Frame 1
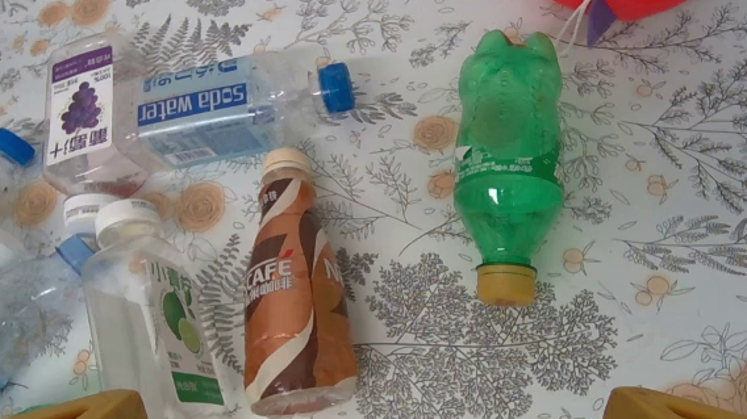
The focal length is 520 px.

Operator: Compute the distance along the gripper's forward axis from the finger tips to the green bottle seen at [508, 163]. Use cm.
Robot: Something like 18.9 cm.
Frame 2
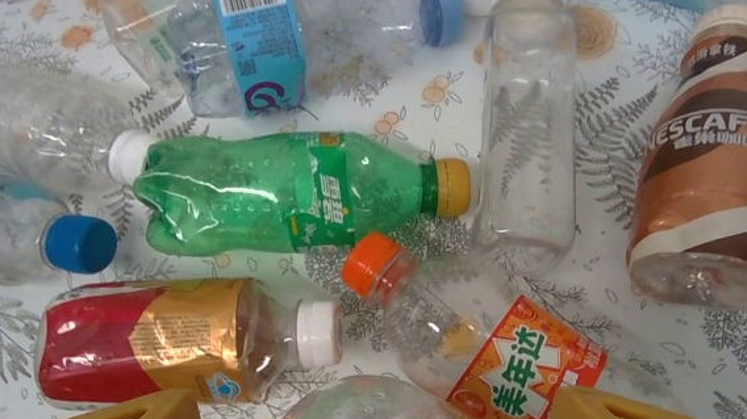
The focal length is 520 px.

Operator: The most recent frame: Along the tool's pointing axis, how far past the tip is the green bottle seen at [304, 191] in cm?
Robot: Roughly 15.3 cm ahead of the tips.
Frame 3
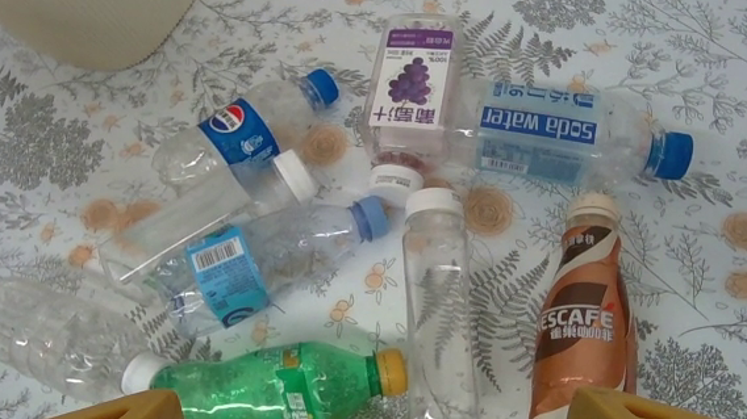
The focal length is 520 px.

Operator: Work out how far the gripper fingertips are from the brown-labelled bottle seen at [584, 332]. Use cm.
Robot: I'd put it at 23.3 cm.
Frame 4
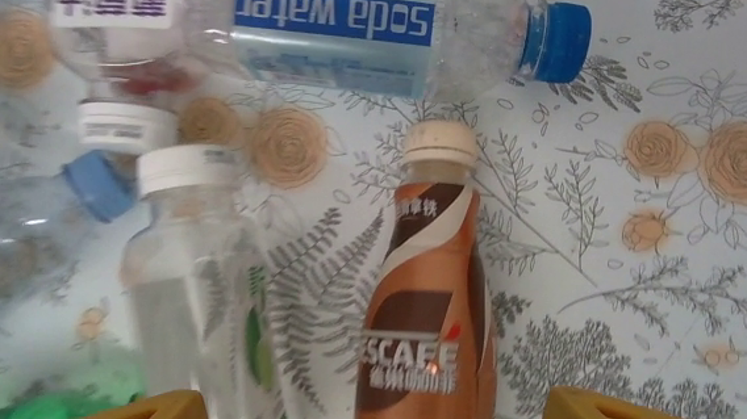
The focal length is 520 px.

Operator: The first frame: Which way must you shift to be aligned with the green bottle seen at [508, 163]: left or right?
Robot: The green bottle seen at [508, 163]? right.
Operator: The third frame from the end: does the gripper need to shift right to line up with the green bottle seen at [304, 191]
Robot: Nope.
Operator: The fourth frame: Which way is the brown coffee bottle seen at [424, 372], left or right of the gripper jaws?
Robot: My answer: right.
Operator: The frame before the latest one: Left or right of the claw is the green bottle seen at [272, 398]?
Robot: Left, judging by the image.
